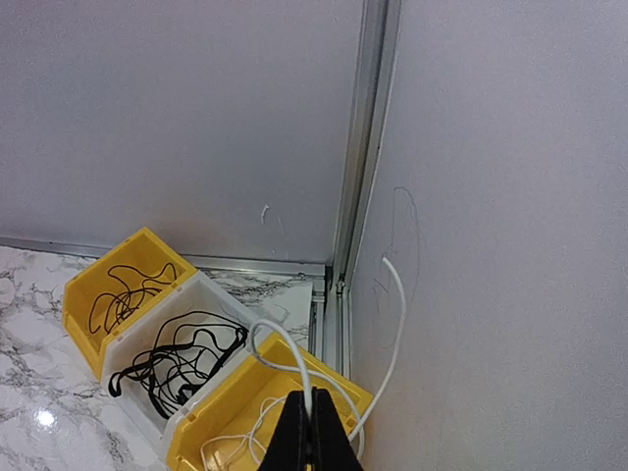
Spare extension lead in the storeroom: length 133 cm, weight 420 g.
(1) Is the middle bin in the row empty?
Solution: No, there are black cables in it.
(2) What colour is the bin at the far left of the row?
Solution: Yellow.
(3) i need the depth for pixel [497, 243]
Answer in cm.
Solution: Roughly 10.9 centimeters
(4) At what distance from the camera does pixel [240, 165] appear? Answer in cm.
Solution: Roughly 40.1 centimeters
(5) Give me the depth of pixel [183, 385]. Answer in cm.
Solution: Roughly 34.4 centimeters
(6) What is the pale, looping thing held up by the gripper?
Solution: It is a white cable.
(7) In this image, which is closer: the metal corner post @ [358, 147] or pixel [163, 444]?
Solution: Pixel [163, 444]
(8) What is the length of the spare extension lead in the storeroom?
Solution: 133 cm.
